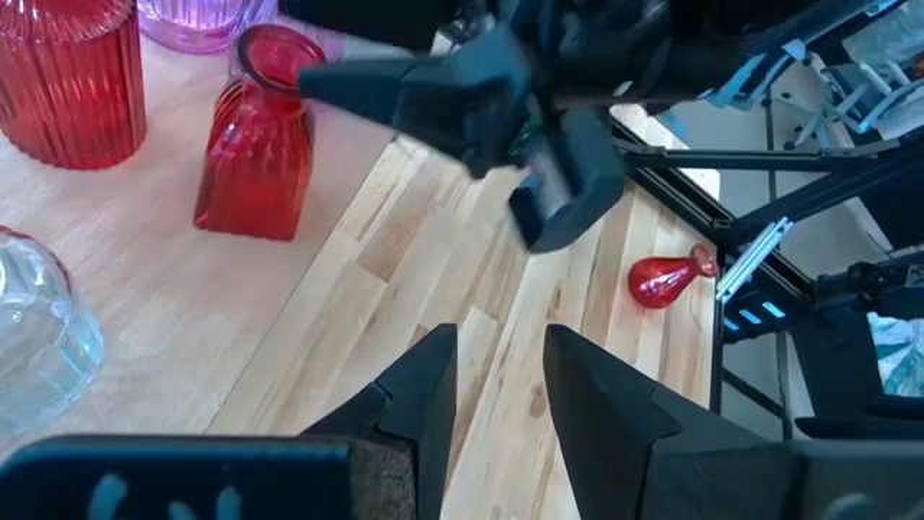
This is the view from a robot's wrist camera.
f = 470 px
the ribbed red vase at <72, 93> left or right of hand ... left
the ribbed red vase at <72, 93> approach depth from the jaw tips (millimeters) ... 109
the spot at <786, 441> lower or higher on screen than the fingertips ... lower
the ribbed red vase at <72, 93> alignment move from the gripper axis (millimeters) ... 175 left and 56 up
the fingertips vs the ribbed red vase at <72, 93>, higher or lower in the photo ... lower
